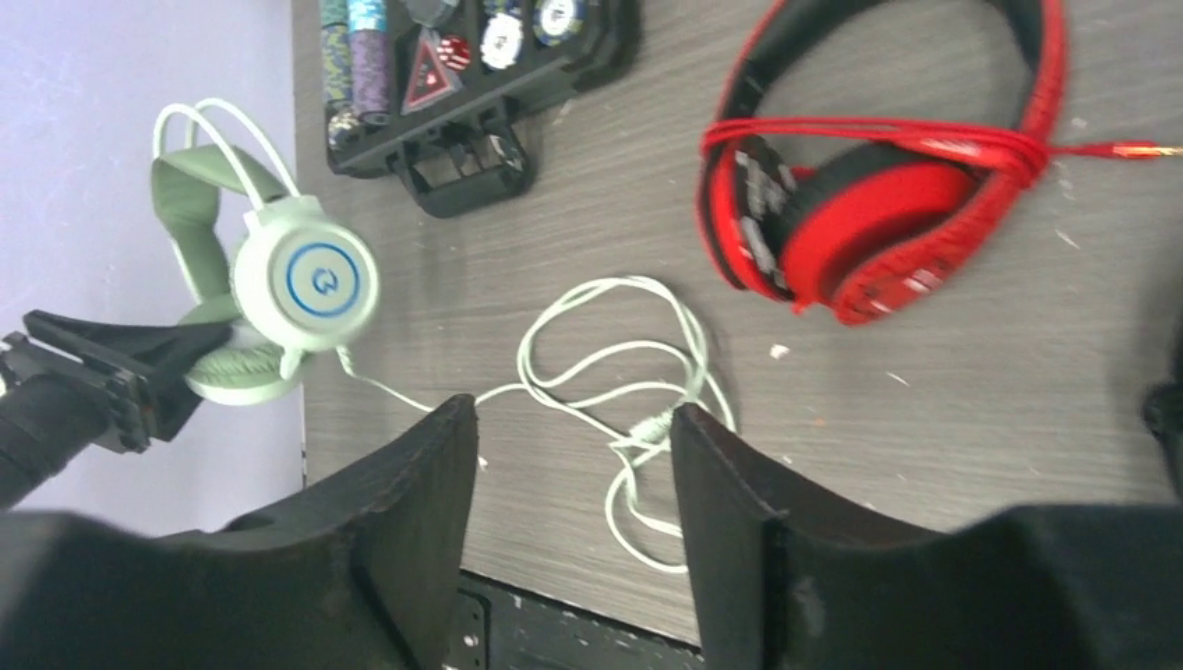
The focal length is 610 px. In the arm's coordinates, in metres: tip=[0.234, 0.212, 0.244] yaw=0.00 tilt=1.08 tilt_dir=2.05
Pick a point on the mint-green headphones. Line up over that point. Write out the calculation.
Mint-green headphones: at (293, 292)
Going straight down, the gripper lands at: (857, 383)
Gap right in the image ≈ -0.313 m
Gap up in the image ≈ 0.058 m
Image right, in the arm's axes = (cos(yaw), sin(yaw)) = (cos(0.00), sin(0.00)) = (1.000, 0.000)
Image up, in the arm's axes = (-sin(yaw), cos(yaw)) = (0.000, 1.000)
Move = gap right * image right + gap up * image up = -0.313 * (1.000, 0.000) + 0.058 * (0.000, 1.000) = (-0.313, 0.058) m
Target = tip + move = (0.234, 0.212) + (-0.313, 0.058) = (-0.079, 0.270) m
Distance to move = sqrt((-0.313)^2 + 0.058^2) = 0.318 m
Already lined up (within 0.02 m)? 0.318 >= 0.02, so no
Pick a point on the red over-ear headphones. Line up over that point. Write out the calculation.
Red over-ear headphones: at (844, 236)
Going straight down, the gripper lands at: (857, 383)
Gap right in the image ≈ 0.019 m (as if seen from straight overhead; perspective puts the point's pixel left of the landing spot)
Gap up in the image ≈ 0.065 m
Image right, in the arm's axes = (cos(yaw), sin(yaw)) = (cos(0.00), sin(0.00)) = (1.000, 0.000)
Image up, in the arm's axes = (-sin(yaw), cos(yaw)) = (0.000, 1.000)
Move = gap right * image right + gap up * image up = 0.019 * (1.000, 0.000) + 0.065 * (0.000, 1.000) = (0.019, 0.065) m
Target = tip + move = (0.234, 0.212) + (0.019, 0.065) = (0.253, 0.277) m
Distance to move = sqrt(0.019^2 + 0.065^2) = 0.068 m
Already lined up (within 0.02 m)? 0.068 >= 0.02, so no
